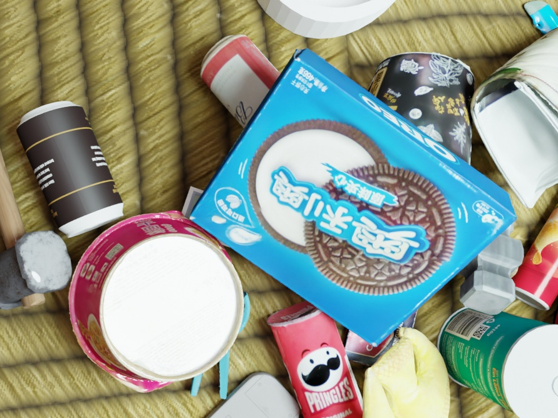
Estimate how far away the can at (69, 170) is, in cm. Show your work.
Edges: (42, 105), (95, 229)
Physical size: about 14.0 cm
Apparent size = sqrt((95 - 42)^2 + (229 - 105)^2) = 135 px
Focal length: about 570 px
Depth = focal length * physical size / apparent size = 570 * 14.0 / 135 = 59.1 cm
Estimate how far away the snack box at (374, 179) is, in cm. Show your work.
Edges: (244, 129), (450, 279)
Physical size: about 24.4 cm
Apparent size = sqrt((450 - 244)^2 + (279 - 129)^2) = 255 px
Depth = focal length * physical size / apparent size = 570 * 24.4 / 255 = 54.5 cm
